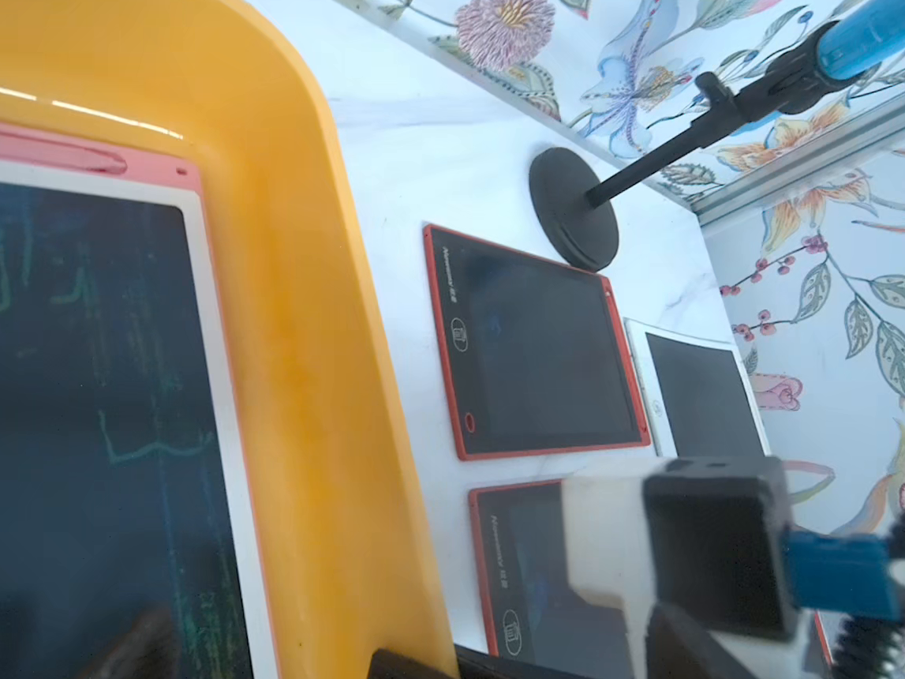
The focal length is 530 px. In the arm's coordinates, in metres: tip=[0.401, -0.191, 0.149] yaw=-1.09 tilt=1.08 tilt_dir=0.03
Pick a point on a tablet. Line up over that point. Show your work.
Tablet: at (525, 314)
Spot straight below the gripper: (184, 623)
Gap right in the image ≈ 0.206 m
Gap up in the image ≈ 0.183 m
Image right, in the arm's axes = (cos(yaw), sin(yaw)) = (cos(-1.09), sin(-1.09)) = (0.462, -0.887)
Image up, in the arm's axes = (-sin(yaw), cos(yaw)) = (0.887, 0.462)
Move = gap right * image right + gap up * image up = 0.206 * (0.462, -0.887) + 0.183 * (0.887, 0.462) = (0.257, -0.098) m
New position = tip + move = (0.401, -0.191) + (0.257, -0.098) = (0.658, -0.289) m
Distance to move = sqrt(0.257^2 + (-0.098)^2) = 0.275 m
Lined up to begin with (within 0.02 m)? 0.275 >= 0.02, so no
